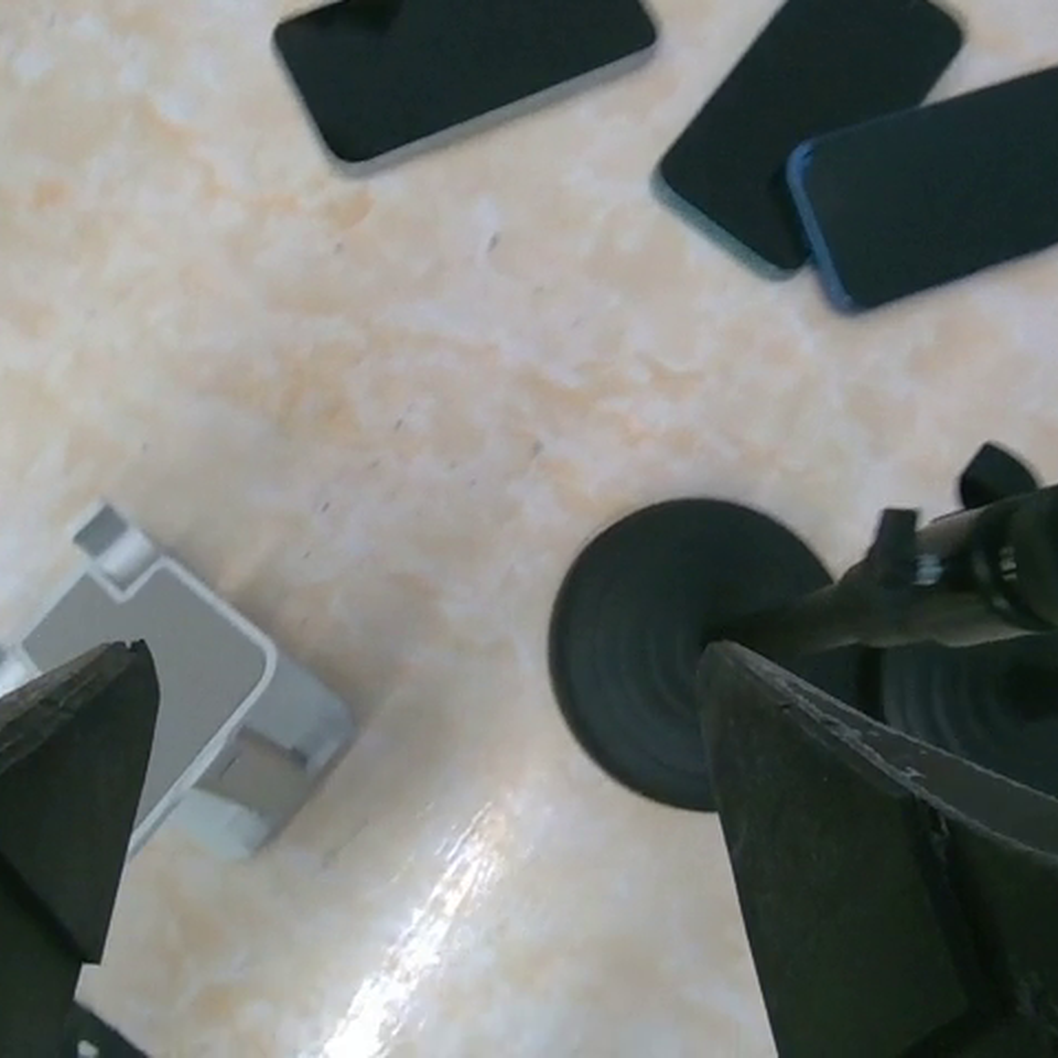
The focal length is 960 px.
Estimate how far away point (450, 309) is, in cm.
36.5
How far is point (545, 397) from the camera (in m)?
0.36
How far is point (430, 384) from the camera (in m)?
0.36
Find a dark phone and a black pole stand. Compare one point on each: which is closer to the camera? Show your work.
Dark phone: pixel (966, 181), depth ≈ 38.0 cm
Black pole stand: pixel (966, 633), depth ≈ 19.2 cm
Depths: 19.2 < 38.0
Answer: black pole stand
